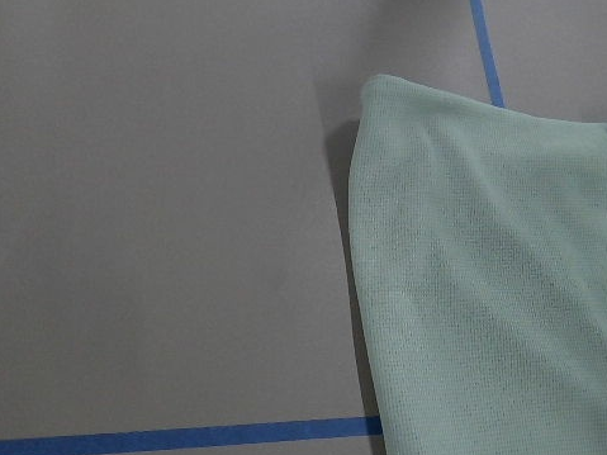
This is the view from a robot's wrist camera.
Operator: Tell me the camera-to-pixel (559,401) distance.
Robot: 13.9 in
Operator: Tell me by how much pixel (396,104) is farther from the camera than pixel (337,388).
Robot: 3.2 in
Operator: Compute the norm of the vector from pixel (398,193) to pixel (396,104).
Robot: 2.6 in
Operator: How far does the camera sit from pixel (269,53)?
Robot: 16.0 in
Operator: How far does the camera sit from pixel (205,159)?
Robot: 14.3 in
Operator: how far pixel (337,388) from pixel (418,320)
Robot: 2.6 in
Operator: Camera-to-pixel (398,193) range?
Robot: 15.1 in
